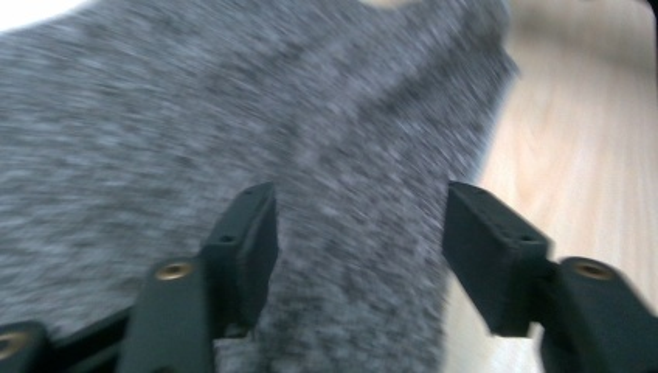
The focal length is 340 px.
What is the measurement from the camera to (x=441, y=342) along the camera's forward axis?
0.125 metres

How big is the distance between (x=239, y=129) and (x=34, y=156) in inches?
3.43

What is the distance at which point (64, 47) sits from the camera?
0.600 feet

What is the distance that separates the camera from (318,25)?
23.1cm

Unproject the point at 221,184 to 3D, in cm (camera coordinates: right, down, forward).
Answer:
(-4.7, -0.1, 14.9)

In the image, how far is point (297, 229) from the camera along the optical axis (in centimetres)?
14.2

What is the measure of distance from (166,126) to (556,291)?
0.541ft

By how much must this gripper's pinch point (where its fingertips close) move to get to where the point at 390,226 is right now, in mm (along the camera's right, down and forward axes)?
(17, 11, 38)

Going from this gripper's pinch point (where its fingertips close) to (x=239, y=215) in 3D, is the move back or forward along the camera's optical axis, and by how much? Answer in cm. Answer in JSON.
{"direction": "back", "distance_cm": 2.9}

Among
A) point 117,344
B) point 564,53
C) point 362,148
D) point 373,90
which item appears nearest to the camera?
point 117,344

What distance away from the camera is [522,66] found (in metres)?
0.242

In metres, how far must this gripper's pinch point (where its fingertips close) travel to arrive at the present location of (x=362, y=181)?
0.051

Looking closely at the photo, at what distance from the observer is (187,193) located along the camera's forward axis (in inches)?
5.68

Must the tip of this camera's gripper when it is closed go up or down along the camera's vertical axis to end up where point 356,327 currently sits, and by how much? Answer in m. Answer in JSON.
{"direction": "down", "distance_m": 0.045}

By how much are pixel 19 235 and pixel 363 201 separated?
5.35 inches

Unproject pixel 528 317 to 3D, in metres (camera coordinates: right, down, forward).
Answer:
(0.043, 0.028, 0.071)

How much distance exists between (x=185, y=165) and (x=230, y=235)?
92mm

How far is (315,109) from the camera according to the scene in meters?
0.185

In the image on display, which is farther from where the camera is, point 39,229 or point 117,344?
point 39,229

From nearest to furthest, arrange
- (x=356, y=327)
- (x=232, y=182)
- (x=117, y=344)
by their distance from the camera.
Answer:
(x=117, y=344) < (x=356, y=327) < (x=232, y=182)

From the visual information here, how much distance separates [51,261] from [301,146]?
110 mm

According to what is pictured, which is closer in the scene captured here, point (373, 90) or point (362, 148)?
point (362, 148)

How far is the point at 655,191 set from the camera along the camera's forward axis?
0.618 ft

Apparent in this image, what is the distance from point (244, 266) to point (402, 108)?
154 mm

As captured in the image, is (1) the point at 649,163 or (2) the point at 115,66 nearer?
(2) the point at 115,66

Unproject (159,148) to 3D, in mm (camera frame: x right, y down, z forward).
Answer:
(-78, -17, 155)

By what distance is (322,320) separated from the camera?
123mm
